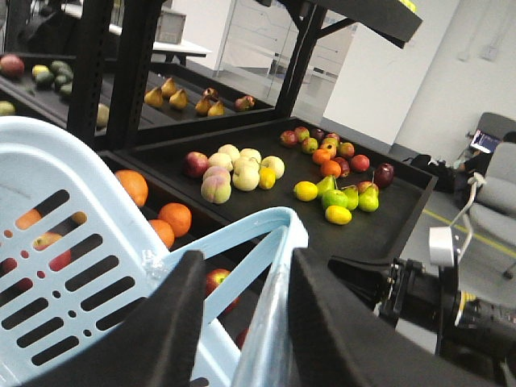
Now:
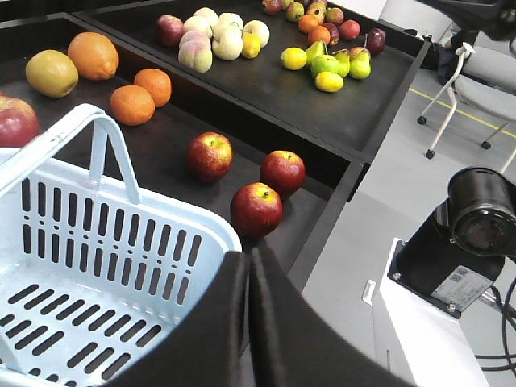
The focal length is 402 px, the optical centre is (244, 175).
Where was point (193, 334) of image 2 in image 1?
on the gripper
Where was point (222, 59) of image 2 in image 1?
[241, 190]
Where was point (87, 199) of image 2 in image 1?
hidden
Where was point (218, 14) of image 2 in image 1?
[240, 150]
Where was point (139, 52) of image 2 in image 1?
[166, 187]
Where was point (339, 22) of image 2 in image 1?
[350, 155]
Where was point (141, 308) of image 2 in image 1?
out of view
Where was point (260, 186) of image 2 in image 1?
hidden
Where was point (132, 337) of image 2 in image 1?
out of view
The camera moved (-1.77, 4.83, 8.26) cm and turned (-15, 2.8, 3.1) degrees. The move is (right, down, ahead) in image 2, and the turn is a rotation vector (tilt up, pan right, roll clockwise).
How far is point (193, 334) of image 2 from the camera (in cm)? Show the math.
Same point in image 1: it moves with the camera, so can't triangulate
Depth by eye ≈ 7.5 cm
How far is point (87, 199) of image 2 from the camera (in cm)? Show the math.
Same point in image 1: hidden, so can't triangulate
Depth by eye ≈ 41.7 cm
